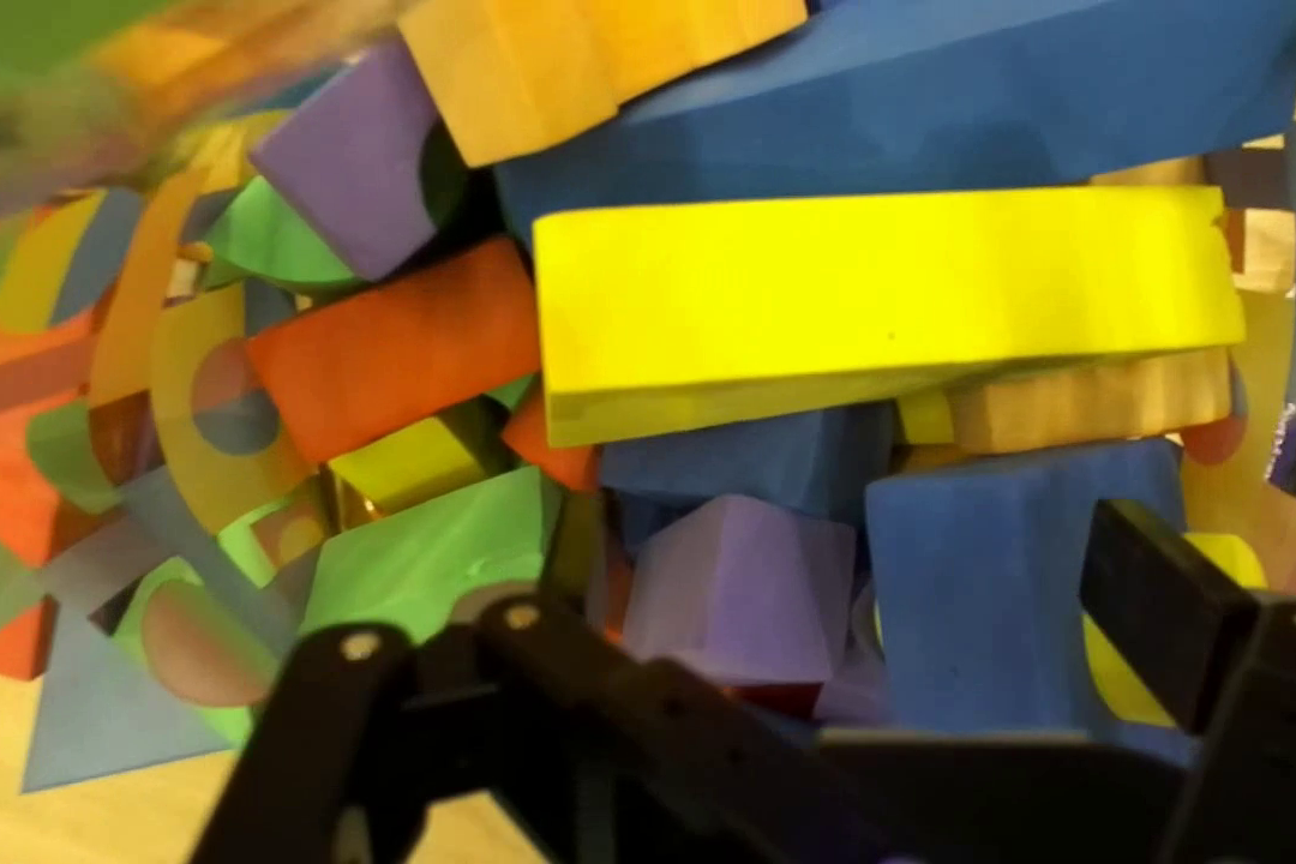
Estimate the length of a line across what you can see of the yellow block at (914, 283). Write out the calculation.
Real size ≈ 15.0 cm
Edge pixels: (541, 332), (1224, 243)
Apparent size = √((1224 - 541)² + (332 - 243)²) = 689 px
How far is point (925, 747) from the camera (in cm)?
9.4
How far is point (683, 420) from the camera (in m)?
0.205
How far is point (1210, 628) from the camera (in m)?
0.124
